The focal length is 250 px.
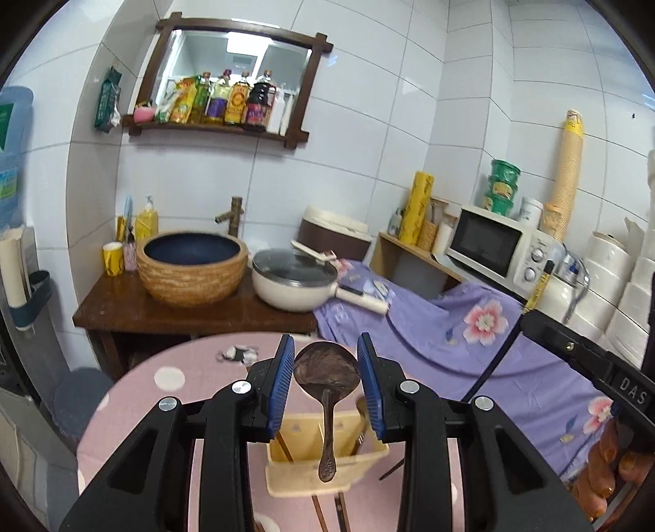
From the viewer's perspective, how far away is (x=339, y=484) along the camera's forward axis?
10.99 inches

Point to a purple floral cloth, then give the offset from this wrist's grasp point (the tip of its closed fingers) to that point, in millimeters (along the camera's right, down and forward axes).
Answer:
(471, 340), offset (478, 180, 585)

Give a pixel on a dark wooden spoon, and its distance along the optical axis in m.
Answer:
(328, 368), 0.117 m

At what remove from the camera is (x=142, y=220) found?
0.754m

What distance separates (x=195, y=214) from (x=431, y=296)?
1.157 meters

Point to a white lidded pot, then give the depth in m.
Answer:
[293, 282], 0.711 m

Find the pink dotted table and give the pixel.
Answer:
(172, 393)

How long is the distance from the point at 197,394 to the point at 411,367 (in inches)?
24.85

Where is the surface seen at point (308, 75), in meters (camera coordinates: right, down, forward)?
(-0.076, -0.828, 0.800)

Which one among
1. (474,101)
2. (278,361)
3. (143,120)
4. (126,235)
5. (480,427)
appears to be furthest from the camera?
(474,101)

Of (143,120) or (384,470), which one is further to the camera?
(143,120)

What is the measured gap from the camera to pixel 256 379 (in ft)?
0.287

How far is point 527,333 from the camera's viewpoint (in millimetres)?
114

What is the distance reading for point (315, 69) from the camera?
0.794m

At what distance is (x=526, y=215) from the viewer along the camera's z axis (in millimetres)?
819

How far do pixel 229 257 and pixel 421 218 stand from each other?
2.883ft

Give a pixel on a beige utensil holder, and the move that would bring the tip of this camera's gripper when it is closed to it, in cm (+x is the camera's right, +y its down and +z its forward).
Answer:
(299, 479), offset (-3.5, 21.9, 10.5)

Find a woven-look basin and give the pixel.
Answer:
(193, 266)

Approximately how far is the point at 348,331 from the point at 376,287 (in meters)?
0.173

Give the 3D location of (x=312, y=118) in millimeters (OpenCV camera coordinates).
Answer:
(-65, -671, 927)

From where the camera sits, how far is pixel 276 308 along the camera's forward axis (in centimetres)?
78.5

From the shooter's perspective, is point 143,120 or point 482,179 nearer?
point 143,120

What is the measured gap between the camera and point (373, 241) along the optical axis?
1322mm
